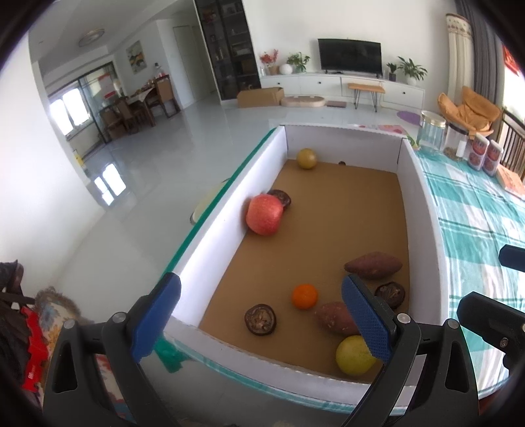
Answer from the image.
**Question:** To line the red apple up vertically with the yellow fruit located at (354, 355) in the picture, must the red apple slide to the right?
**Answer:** Yes

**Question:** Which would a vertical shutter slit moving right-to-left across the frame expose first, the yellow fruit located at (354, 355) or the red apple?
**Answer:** The yellow fruit

